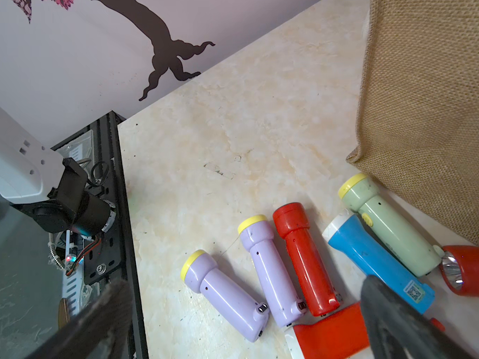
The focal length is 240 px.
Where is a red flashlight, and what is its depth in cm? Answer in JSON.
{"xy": [323, 299], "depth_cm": 25.9}
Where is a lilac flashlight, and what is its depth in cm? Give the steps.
Location: (245, 312)
Endpoints: (187, 260), (263, 327)
Apparent size = √((263 - 187)² + (327 - 260)²) = 101 px
Physical size ≈ 12.1 cm
Depth = focal length · physical size / apparent size = 240 · 12.1 / 101 = 28.8 cm
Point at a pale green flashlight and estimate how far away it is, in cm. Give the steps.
Location: (419, 256)
Endpoints: (378, 237), (400, 215)
Apparent size = √((400 - 378)² + (237 - 215)²) = 31 px
Physical size ≈ 3.5 cm
Depth = focal length · physical size / apparent size = 240 · 3.5 / 31 = 27.1 cm
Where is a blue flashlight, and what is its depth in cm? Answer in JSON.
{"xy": [346, 237], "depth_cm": 27.7}
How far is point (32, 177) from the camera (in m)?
0.292
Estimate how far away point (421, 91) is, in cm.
21.2
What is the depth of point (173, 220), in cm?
41.0
